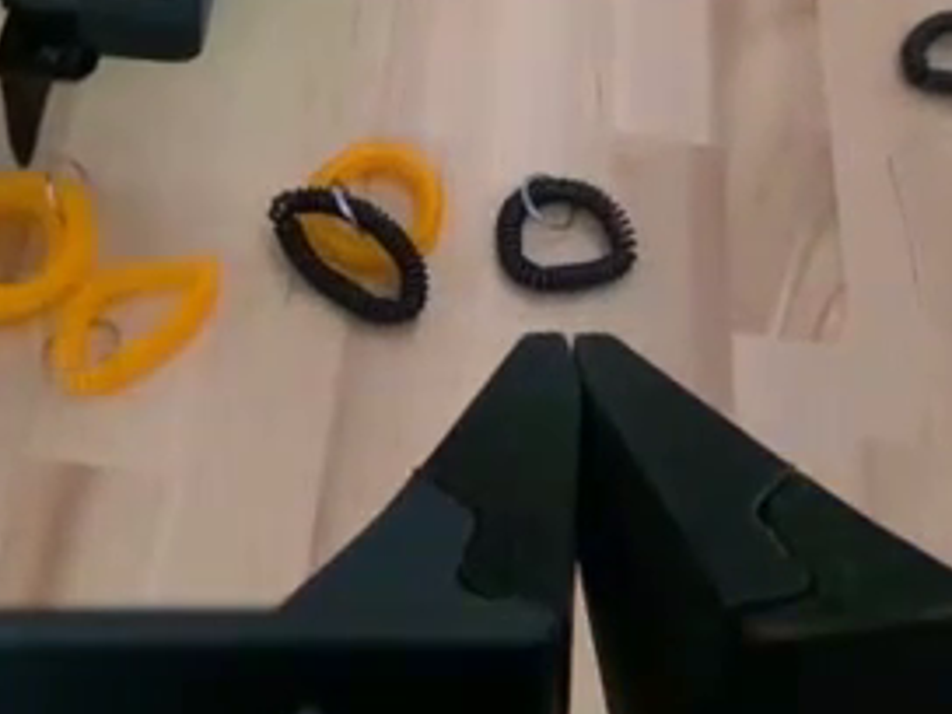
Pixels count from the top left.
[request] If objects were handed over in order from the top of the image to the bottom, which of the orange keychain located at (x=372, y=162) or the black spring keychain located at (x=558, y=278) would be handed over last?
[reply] the black spring keychain
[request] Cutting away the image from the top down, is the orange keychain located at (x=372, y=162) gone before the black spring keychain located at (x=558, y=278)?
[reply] yes
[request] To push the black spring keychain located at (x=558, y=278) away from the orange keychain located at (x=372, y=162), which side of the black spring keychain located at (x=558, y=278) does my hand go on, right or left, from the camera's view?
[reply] left
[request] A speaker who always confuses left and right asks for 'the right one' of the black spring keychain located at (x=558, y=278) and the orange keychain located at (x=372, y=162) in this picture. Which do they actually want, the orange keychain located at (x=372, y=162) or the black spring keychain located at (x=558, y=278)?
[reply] the orange keychain
